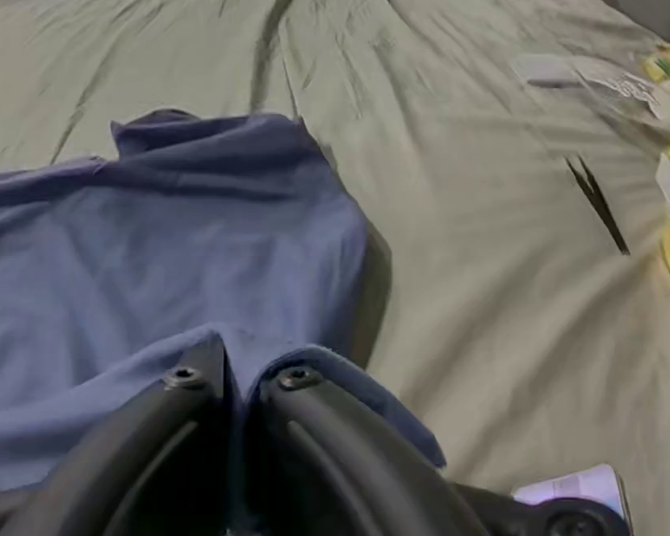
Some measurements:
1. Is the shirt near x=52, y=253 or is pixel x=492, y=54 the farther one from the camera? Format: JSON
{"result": "pixel x=492, y=54"}
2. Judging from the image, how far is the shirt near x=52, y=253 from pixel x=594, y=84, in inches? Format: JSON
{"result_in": 23.8}
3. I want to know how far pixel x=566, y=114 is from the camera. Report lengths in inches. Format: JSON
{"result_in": 17.6}
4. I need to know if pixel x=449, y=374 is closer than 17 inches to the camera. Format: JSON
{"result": true}
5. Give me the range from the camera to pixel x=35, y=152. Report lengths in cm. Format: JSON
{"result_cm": 39.6}
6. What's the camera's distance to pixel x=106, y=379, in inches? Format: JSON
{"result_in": 8.7}
